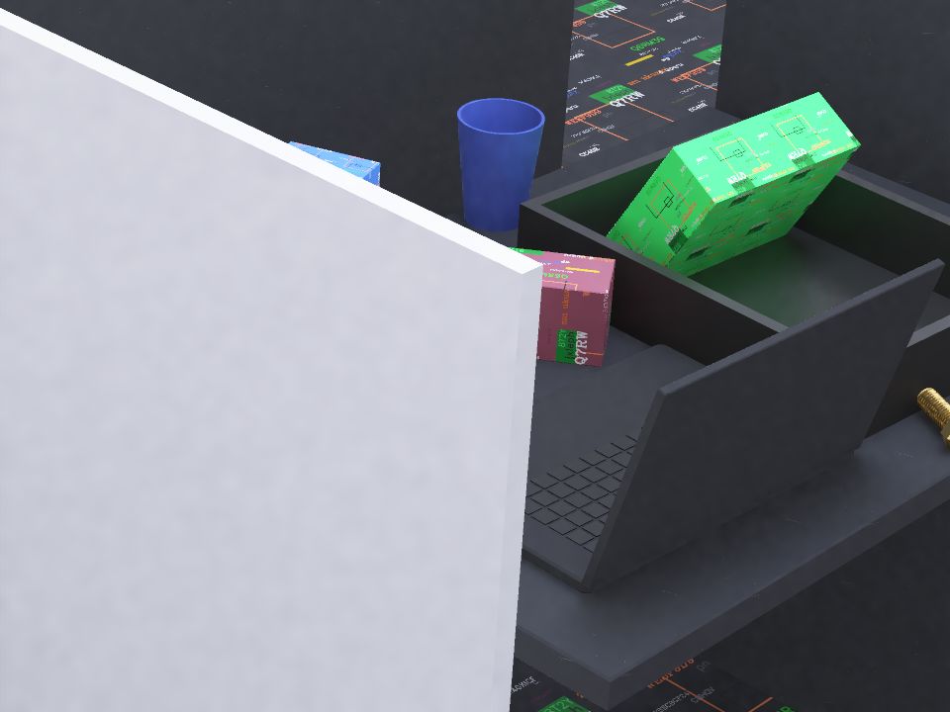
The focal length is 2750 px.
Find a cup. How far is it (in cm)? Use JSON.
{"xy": [498, 159], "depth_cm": 259.9}
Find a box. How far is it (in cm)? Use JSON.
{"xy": [736, 186], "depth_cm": 246.0}
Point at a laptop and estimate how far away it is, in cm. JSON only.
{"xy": [706, 434], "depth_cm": 206.8}
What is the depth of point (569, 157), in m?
4.478
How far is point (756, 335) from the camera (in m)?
2.361
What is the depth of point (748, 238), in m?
2.600
